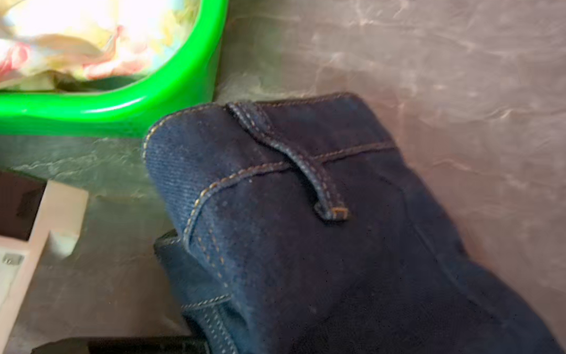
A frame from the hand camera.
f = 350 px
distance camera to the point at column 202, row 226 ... 108 millimeters
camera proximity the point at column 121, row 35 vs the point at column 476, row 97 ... the point at column 121, row 35
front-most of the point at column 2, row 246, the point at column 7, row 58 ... the point at column 2, row 246
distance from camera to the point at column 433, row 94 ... 265 millimeters
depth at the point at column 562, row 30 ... 273 millimeters
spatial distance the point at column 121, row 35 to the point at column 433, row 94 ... 216 millimeters
